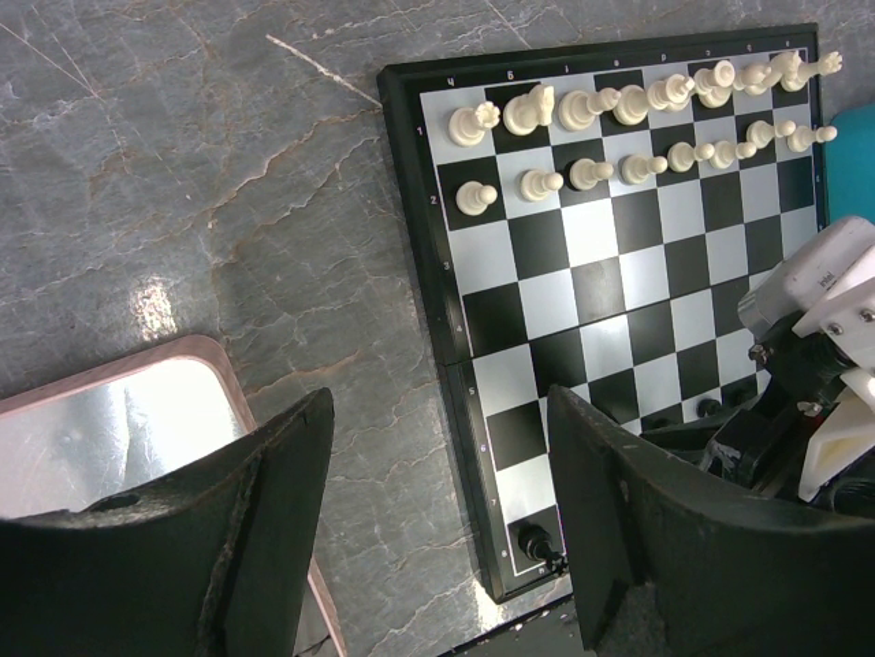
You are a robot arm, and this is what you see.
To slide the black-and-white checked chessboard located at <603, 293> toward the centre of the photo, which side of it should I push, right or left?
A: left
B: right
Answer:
B
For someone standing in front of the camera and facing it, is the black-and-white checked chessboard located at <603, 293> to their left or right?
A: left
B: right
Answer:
A
